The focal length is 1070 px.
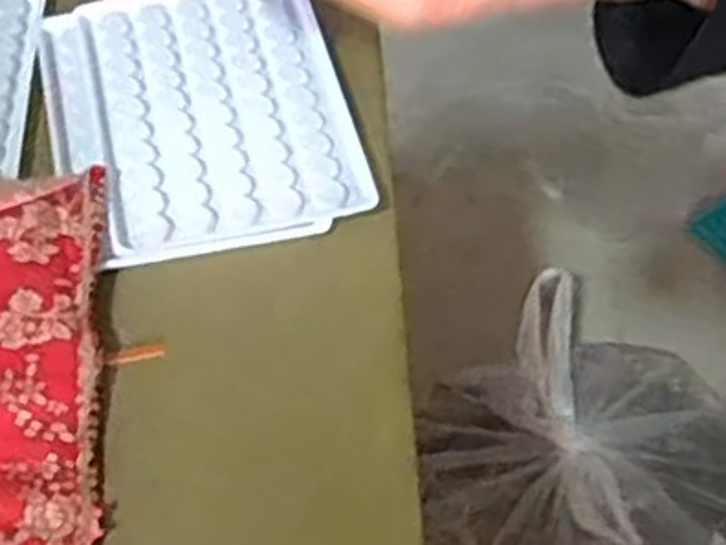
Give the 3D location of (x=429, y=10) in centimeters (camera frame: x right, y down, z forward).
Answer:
(1.6, -6.4, 26.8)

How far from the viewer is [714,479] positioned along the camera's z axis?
0.988 metres

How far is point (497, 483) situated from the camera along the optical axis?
980mm

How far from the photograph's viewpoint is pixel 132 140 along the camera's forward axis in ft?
1.302

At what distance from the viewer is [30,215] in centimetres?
35.4

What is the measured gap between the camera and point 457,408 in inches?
41.20

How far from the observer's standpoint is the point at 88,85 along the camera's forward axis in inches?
16.20

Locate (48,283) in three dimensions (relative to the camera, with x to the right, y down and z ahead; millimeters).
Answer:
(-103, 4, 343)

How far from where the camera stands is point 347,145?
397mm

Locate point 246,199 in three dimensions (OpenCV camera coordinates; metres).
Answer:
(-0.042, -0.026, 0.383)

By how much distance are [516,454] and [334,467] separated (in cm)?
65.4

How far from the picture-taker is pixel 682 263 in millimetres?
1337

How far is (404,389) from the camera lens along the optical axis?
0.361 meters
